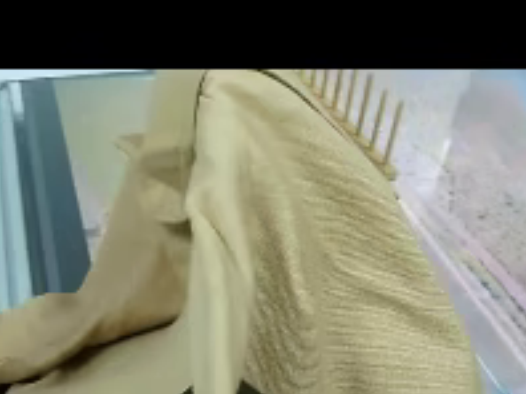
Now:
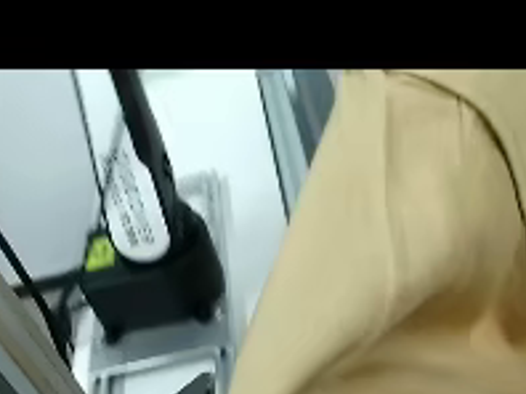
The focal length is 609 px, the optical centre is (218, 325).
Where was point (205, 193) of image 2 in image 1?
out of view
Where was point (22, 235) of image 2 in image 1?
out of view
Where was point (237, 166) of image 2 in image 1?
out of view
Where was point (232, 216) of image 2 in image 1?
out of view
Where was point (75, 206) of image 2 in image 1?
out of view
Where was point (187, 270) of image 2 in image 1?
out of view
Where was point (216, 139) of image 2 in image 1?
out of view
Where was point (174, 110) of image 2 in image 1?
out of view
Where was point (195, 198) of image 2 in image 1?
out of view
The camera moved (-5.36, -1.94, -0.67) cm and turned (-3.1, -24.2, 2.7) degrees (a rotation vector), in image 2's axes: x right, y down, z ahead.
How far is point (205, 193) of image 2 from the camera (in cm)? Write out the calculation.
Same point in image 1: out of view, so can't triangulate
Estimated depth: about 83.2 cm
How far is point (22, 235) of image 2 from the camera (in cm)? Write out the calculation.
Same point in image 1: out of view, so can't triangulate
Estimated depth: about 94.1 cm
